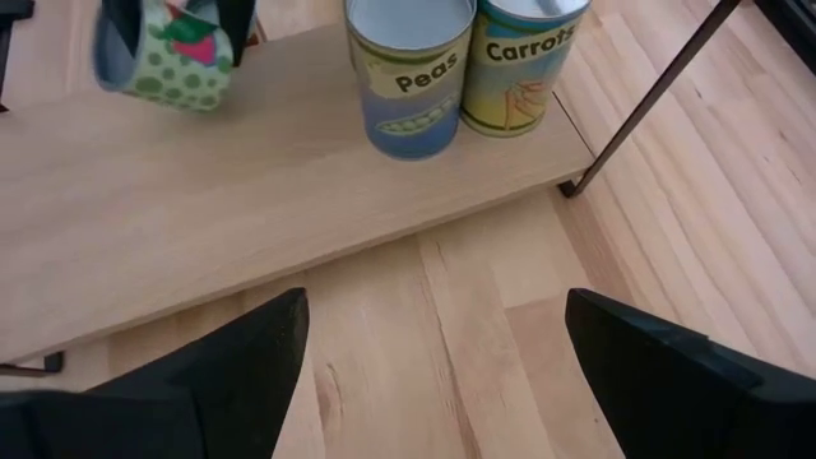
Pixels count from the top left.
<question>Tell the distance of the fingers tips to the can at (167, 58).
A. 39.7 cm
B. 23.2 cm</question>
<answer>B. 23.2 cm</answer>
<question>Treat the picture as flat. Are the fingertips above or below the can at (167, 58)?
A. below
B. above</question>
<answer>A. below</answer>
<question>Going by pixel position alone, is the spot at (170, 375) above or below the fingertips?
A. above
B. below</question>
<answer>B. below</answer>
